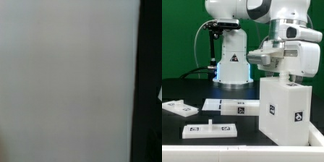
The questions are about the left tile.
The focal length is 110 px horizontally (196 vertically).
Report the depth value at the blurry white wall seen at column 69, row 79.
(A) 34.6 centimetres
(B) 5.2 centimetres
(C) 18.4 centimetres
(D) 9.7 centimetres
Answer: (C) 18.4 centimetres
How far does the blurry white wall seen at column 69, row 79 sit from the spot at pixel column 74, row 79? Answer in cm.
Answer: 0.9 centimetres
Estimate the distance between the camera and the spot at pixel column 6, row 14.
(A) 45.2 centimetres
(B) 11.1 centimetres
(C) 28.3 centimetres
(D) 17.8 centimetres
Answer: (D) 17.8 centimetres
Compute the depth of the spot at pixel column 58, row 95 in camera coordinates.
(A) 10.3 centimetres
(B) 34.5 centimetres
(C) 5.6 centimetres
(D) 18.8 centimetres
Answer: (D) 18.8 centimetres
Distance from the spot at pixel column 61, row 141 to the spot at pixel column 58, row 95?
(A) 10.3 centimetres
(B) 4.7 centimetres
(C) 22.2 centimetres
Answer: (B) 4.7 centimetres
Is the spot at pixel column 61, row 141 more than 34 centimetres from where the picture was taken?
(A) No
(B) Yes
Answer: (A) No
